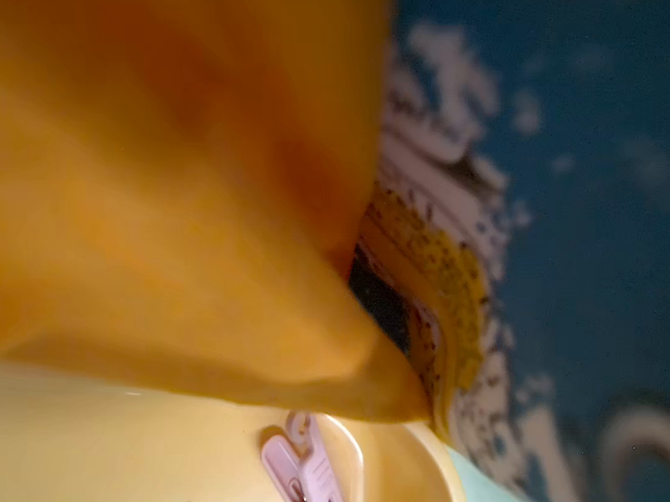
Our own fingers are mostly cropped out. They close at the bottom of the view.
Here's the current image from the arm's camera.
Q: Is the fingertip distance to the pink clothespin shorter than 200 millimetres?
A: yes
